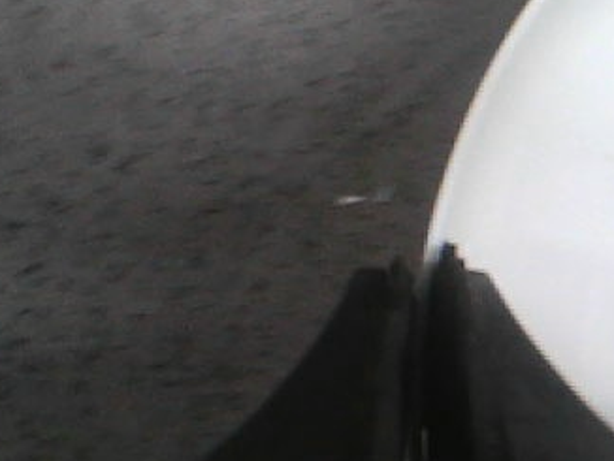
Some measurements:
Query: What's the as-the-crow-flies distance from the spot at x=564, y=330 to the spot at x=501, y=72, in inches? Round it.
Result: 2
Query: Quick one: depth of the spot at x=277, y=322, in inches? Round it.
Result: 8
Query: Determine the distance from the spot at x=332, y=335 to the spot at x=172, y=222. Use inches. Round it.
Result: 4
Query: Given the spot at x=501, y=72 and the spot at x=181, y=320, return the one closer to the camera.
Result: spot at x=501, y=72
